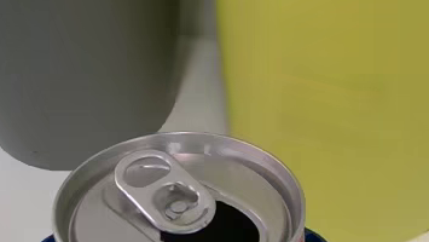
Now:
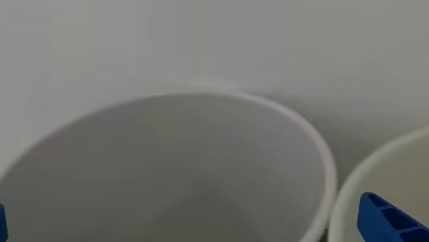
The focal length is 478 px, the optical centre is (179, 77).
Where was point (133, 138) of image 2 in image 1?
out of view
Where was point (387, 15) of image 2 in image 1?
out of view
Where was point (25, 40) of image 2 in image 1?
out of view
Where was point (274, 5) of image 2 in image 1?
out of view
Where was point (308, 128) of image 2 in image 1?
out of view
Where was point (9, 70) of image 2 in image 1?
out of view
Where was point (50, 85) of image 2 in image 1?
out of view
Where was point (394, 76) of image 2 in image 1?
out of view
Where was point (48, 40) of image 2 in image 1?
out of view
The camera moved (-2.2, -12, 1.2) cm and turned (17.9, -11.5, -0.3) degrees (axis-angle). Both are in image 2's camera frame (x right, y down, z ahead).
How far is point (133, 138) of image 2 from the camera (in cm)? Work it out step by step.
Same point in image 1: out of view, so can't triangulate
Depth ≈ 36.7 cm
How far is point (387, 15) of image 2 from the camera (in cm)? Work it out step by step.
Same point in image 1: out of view, so can't triangulate
Depth ≈ 28.2 cm
